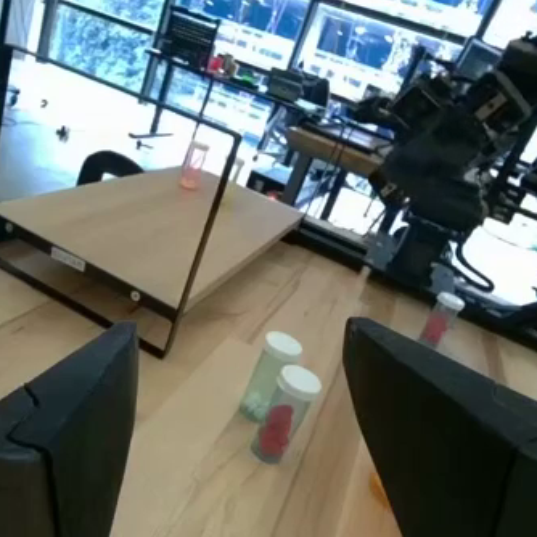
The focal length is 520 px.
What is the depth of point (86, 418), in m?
0.070
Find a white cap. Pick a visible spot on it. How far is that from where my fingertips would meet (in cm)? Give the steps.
Where the fingertips would meet: pixel (241, 344), depth ≈ 11.0 cm
White cap: pixel (296, 381), depth ≈ 32.2 cm
Forward = object depth - fingertip depth = 32.2 - 11.0 = 21.2 cm
Right of the fingertips ≈ 5.4 cm
Down from the fingertips ≈ 6.0 cm
Distance = √(forward² + right² + down²) = √(21.2² + 5.4² + 6.0²) = 22.7 cm
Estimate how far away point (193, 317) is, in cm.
48.0
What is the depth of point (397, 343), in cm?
9.0
